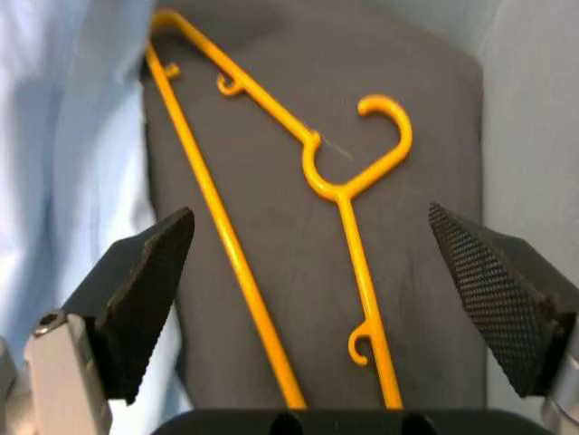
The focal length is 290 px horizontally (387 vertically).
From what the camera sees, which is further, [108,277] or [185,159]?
[185,159]

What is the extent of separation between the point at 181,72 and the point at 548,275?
337 millimetres

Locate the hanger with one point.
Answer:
(336,192)

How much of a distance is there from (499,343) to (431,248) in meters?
0.192

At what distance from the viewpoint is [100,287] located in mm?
77

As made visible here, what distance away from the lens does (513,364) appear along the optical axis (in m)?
0.081

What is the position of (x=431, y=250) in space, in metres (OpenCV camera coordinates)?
(0.130, 0.021, 0.263)

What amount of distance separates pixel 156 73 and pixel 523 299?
32.9 centimetres

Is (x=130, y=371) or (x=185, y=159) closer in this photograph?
(x=130, y=371)

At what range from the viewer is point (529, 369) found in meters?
0.075

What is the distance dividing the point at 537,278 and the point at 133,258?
11.3cm

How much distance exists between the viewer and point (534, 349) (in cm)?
7.4

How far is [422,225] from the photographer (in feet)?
0.901

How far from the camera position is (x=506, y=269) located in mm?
81

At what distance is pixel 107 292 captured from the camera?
2.97 inches

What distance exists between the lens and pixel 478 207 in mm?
290

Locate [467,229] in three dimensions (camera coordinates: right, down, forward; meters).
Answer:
(0.060, 0.003, 0.098)
